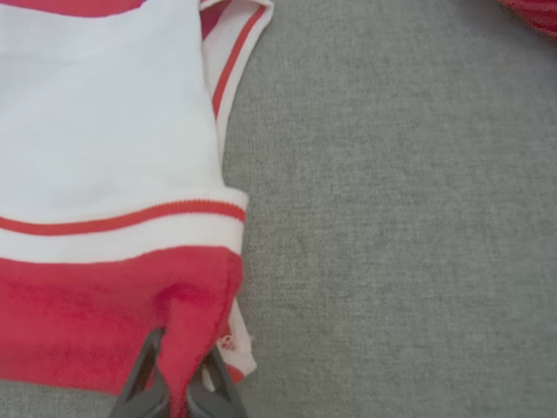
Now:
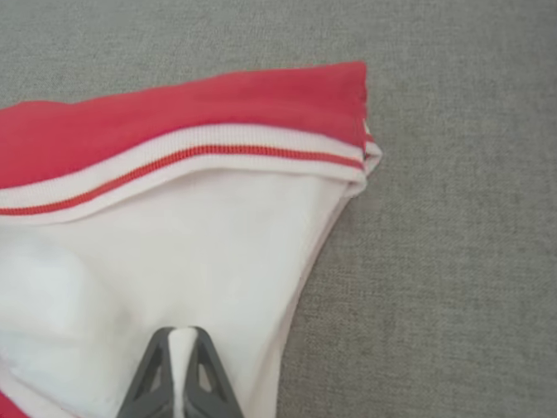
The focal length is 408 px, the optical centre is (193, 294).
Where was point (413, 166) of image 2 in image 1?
[299, 46]
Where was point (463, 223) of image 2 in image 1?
[345, 82]
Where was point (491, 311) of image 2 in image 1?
[375, 144]
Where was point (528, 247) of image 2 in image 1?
[399, 93]
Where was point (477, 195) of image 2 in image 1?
[355, 61]
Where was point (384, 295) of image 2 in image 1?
[284, 144]
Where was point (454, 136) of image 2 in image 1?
[332, 21]
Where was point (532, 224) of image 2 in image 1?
[401, 76]
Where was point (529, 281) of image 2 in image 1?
[403, 117]
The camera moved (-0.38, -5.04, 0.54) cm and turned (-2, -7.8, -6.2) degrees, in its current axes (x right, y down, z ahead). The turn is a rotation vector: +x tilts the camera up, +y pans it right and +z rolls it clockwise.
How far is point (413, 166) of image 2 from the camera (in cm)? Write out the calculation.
Match in image 1: (299, 46)
Lens distortion: small
Corrected for the turn = (299, 46) rotated by (2, 7.8, 6.2) degrees = (394, 30)
Disparity in y = 30 - 166 = -136 px
Pixels from centre = 30 - 294 = -264 px
Depth = (focal length × move down - pixels from centre × move ahead) / disparity = (408 × (-5.04) - (-264) × 0.54) / (-136) = (-2056.32 - (-142.56)) / (-136) = -1913.76 / (-136) = 14.1 cm
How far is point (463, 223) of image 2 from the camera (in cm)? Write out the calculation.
Match in image 1: (345, 82)
Lens distortion: small
Corrected for the turn = (345, 82) rotated by (2, 7.8, 6.2) degrees = (441, 71)
Disparity in y = 71 - 223 = -152 px
Pixels from centre = 71 - 294 = -223 px
Depth = (focal length × move down - pixels from centre × move ahead) / disparity = (408 × (-5.04) - (-223) × 0.54) / (-152) = (-2056.32 - (-120.42)) / (-152) = -1935.9 / (-152) = 12.7 cm
